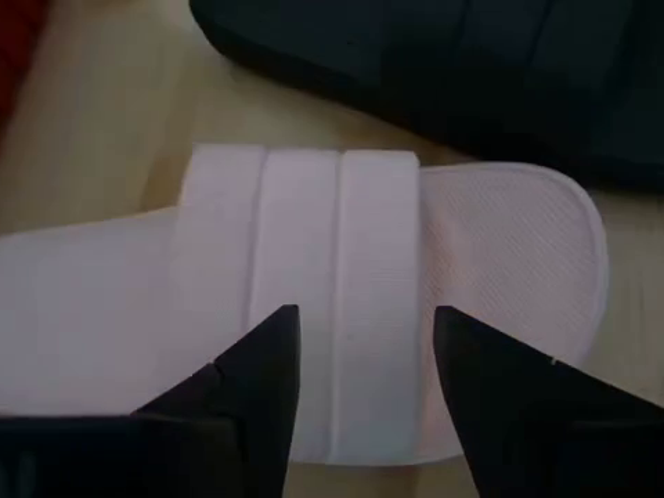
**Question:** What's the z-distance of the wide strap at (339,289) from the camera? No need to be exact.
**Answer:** 0.12 meters

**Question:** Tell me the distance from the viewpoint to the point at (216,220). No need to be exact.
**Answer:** 0.13 meters

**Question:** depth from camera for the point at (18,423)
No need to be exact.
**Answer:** 0.03 meters

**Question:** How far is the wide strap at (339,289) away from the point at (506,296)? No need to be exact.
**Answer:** 0.05 meters

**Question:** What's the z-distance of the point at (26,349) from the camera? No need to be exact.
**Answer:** 0.17 meters

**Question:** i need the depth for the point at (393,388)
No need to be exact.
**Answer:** 0.12 meters

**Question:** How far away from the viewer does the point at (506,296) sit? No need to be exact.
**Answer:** 0.13 meters

